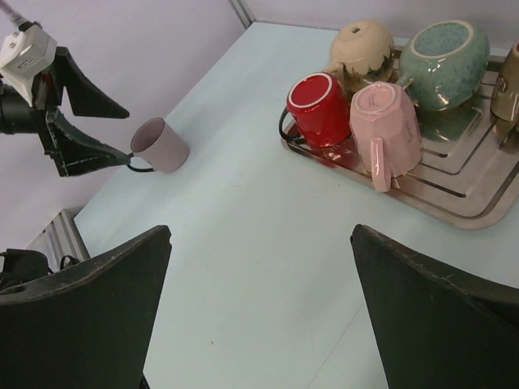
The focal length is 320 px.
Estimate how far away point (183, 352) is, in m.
0.45
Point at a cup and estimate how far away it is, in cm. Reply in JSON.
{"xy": [384, 121], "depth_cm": 36.1}
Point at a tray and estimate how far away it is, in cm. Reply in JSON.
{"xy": [464, 182], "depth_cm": 38.4}
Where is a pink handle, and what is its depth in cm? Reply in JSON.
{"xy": [381, 173], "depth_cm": 38.5}
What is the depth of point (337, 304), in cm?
38.4
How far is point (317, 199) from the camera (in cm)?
47.6
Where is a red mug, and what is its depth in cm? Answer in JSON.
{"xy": [318, 104], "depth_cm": 45.3}
